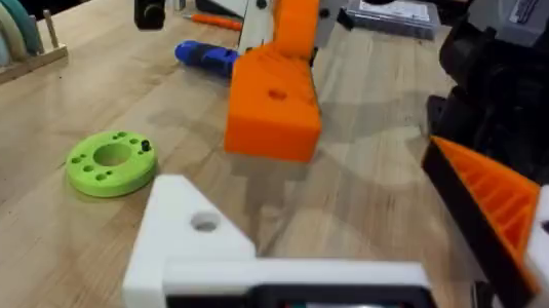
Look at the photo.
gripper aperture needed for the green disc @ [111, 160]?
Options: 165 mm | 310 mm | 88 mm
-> 88 mm
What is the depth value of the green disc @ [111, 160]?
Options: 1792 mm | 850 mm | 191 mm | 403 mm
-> 403 mm
